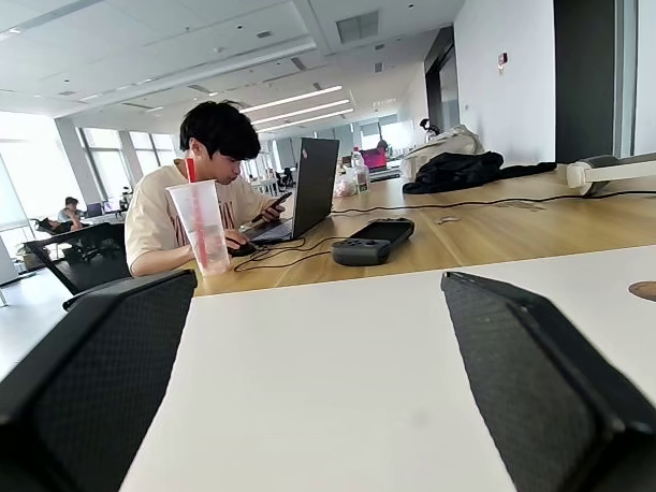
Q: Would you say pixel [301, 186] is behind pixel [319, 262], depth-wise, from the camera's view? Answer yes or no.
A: yes
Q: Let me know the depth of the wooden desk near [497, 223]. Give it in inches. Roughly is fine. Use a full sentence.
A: In this image, the depth of the wooden desk near [497, 223] is roughly 24 inches.
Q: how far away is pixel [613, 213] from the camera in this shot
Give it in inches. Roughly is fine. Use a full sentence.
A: Seen from the camera, pixel [613, 213] lies at a depth of 21 inches.
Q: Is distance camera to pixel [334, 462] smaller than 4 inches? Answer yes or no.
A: no
